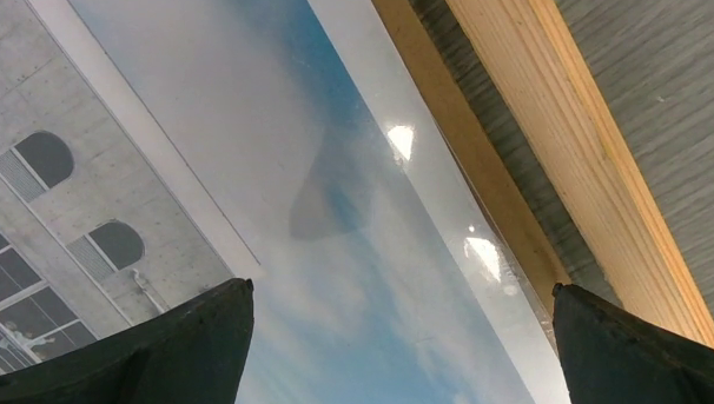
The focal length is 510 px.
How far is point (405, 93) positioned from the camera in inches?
5.52

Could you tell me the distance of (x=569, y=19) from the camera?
0.403 feet

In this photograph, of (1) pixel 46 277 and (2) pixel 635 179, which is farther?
(1) pixel 46 277

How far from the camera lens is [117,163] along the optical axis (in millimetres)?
174

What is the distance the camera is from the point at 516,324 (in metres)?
0.16

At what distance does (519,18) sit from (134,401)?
4.54 inches

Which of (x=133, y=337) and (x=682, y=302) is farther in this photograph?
(x=682, y=302)

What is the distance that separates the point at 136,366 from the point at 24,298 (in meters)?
0.16

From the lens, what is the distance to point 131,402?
0.09 meters

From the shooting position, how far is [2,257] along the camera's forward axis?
0.20 metres

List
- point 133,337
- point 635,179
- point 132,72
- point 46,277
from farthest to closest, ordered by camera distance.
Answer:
1. point 46,277
2. point 132,72
3. point 635,179
4. point 133,337

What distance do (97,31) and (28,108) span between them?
3.9 centimetres

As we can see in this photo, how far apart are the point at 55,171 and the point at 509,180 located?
149 mm

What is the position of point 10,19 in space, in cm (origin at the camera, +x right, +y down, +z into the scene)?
(-10.0, -5.3, 16.2)

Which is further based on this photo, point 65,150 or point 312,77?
point 65,150

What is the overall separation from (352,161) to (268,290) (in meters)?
0.06

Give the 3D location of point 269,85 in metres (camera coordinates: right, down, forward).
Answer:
(-0.024, -0.033, 0.150)

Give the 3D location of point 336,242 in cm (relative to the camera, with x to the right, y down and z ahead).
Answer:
(-0.6, 1.3, 16.6)

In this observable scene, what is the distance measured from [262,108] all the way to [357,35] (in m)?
0.04

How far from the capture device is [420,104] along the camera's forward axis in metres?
0.14

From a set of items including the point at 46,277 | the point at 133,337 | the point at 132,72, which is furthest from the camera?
the point at 46,277

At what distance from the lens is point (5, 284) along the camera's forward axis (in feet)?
0.69

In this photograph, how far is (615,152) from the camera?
13.0 centimetres
